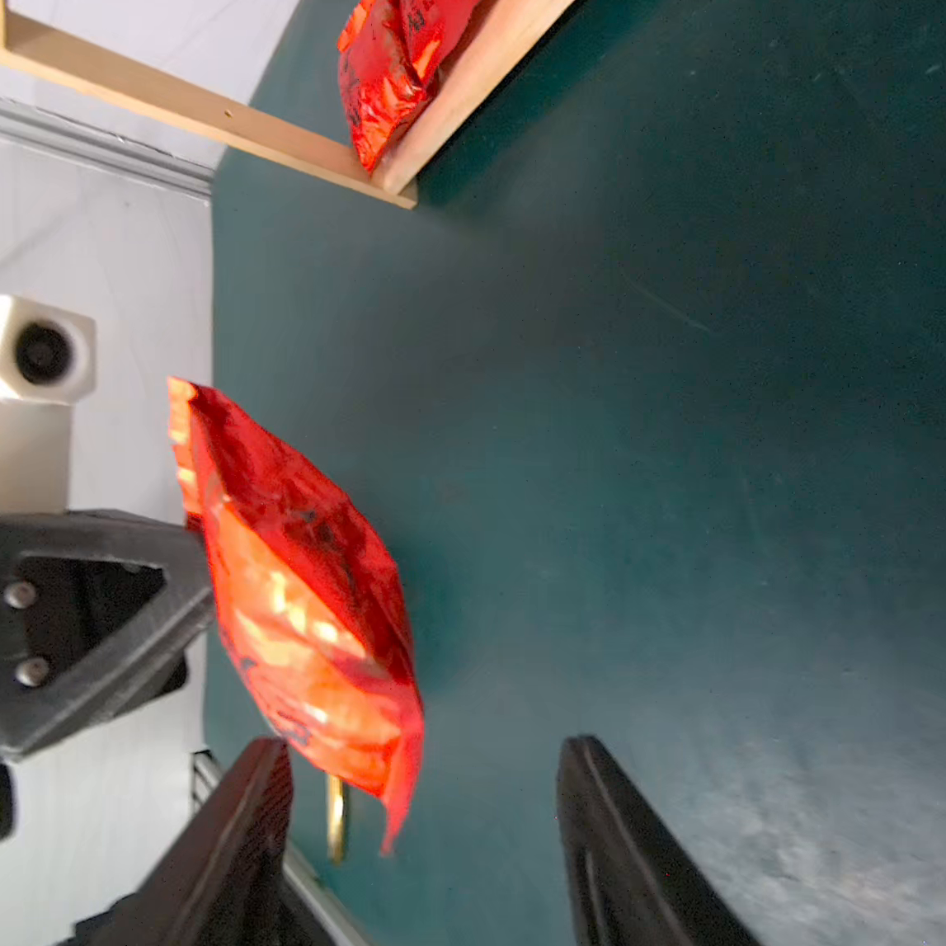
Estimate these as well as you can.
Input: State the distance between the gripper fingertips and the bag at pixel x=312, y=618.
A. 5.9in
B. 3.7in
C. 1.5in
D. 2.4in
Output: C.
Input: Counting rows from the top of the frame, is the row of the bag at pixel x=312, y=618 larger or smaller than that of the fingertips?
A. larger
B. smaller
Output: B.
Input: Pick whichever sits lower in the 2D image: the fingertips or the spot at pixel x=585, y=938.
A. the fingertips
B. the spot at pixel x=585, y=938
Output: B.
